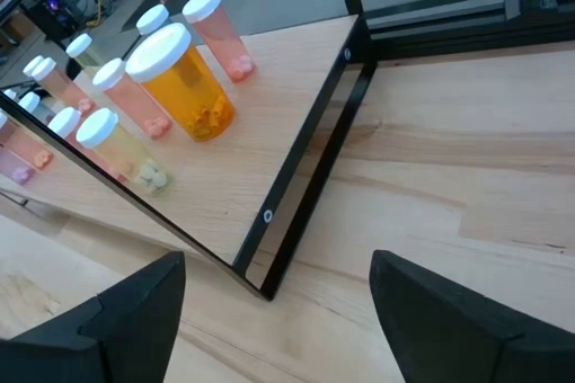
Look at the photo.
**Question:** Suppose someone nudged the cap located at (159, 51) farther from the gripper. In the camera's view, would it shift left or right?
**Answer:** Left

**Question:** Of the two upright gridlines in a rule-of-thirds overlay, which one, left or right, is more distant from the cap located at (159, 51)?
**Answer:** Right

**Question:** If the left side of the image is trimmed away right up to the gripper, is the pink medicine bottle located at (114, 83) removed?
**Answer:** Yes

